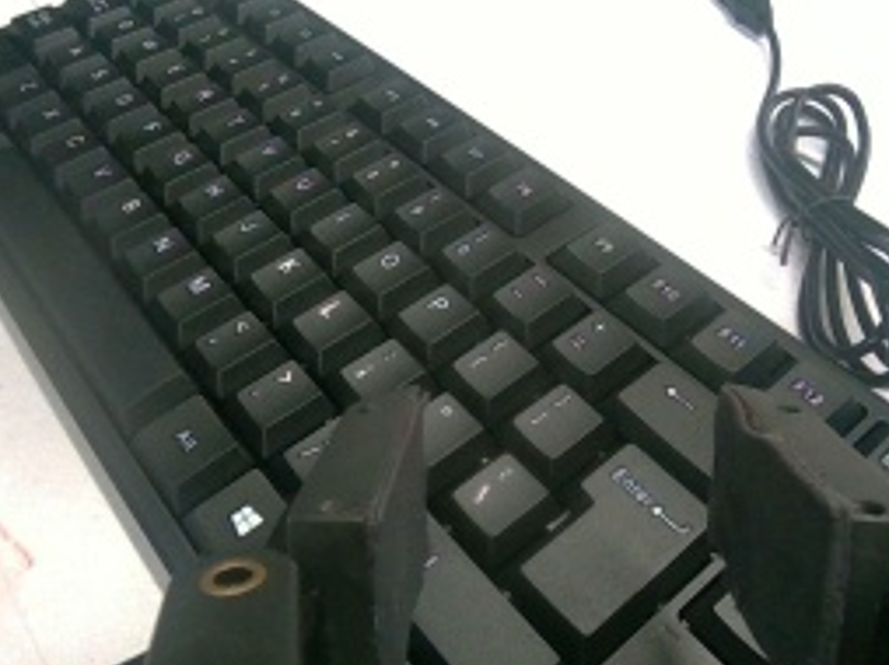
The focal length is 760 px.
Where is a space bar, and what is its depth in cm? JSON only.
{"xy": [134, 376], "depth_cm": 16.1}
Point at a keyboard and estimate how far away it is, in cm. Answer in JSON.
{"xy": [274, 243], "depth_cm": 18.2}
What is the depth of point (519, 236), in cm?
18.5
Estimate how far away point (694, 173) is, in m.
0.229
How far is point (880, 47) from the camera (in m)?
0.273
